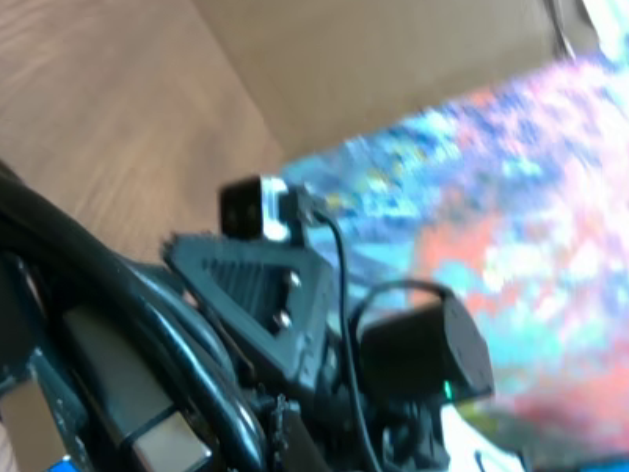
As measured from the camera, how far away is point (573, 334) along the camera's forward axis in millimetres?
1202

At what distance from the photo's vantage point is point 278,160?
874 mm

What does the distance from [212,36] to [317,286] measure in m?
0.623

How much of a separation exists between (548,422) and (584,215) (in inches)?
29.90

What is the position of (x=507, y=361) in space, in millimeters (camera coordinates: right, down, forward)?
(469, 309, 1291)

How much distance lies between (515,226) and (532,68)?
321 mm

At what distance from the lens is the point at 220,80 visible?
754 mm

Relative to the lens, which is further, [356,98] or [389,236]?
[389,236]

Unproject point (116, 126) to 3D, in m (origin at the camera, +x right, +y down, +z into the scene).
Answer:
(-0.201, -0.112, 0.504)

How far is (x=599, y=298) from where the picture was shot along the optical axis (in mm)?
1116

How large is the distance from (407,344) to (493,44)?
59.7cm

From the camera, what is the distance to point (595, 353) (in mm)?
1244

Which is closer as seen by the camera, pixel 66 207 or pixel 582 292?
pixel 66 207

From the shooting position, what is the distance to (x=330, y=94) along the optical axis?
0.834 m

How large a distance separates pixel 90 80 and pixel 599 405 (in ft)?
4.753

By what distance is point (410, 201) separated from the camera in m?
0.979

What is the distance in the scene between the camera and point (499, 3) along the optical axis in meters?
0.725

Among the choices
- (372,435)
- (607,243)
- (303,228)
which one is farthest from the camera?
(607,243)

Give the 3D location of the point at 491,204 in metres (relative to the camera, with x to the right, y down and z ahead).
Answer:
(0.321, -0.057, 0.970)

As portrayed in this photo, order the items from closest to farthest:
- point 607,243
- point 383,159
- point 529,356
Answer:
point 383,159, point 607,243, point 529,356

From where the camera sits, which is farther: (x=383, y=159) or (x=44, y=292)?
(x=383, y=159)

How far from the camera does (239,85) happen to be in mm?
809

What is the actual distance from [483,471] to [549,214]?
2.082ft
